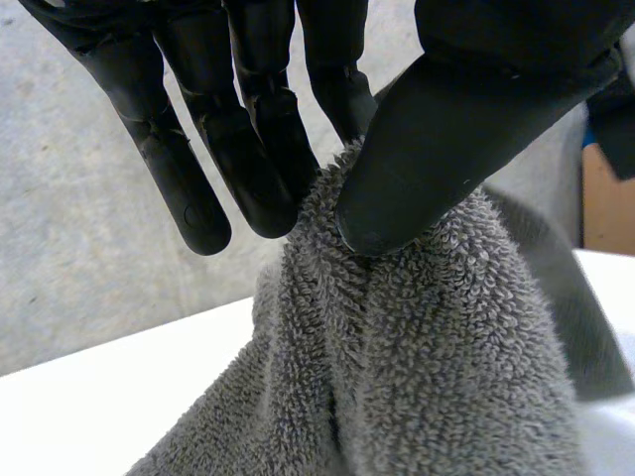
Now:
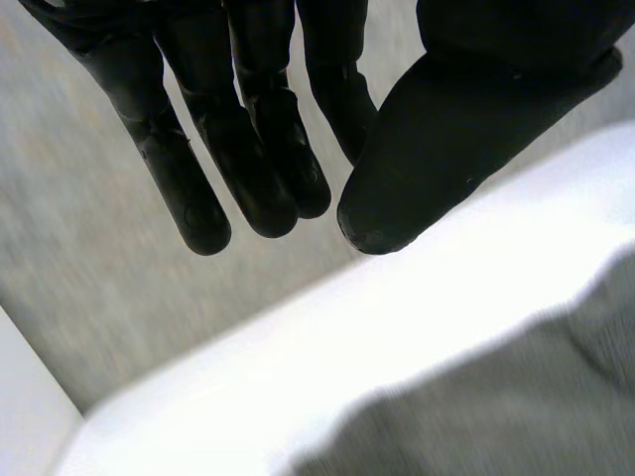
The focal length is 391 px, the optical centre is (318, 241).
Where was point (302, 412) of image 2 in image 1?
out of view
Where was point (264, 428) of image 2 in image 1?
out of view
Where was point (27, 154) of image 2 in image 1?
out of view
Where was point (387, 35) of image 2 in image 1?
hidden
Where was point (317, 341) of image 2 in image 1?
[89, 410]
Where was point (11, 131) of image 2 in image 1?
out of view
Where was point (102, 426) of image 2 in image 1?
out of view
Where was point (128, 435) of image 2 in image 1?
out of view
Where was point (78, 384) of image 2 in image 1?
out of view
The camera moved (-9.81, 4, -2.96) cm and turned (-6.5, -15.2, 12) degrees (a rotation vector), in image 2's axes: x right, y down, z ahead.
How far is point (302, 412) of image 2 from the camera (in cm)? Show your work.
Same point in image 1: out of view, so can't triangulate
Estimated depth ~ 43.7 cm
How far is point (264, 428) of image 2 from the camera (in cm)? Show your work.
Same point in image 1: out of view, so can't triangulate
Estimated depth ~ 43.8 cm
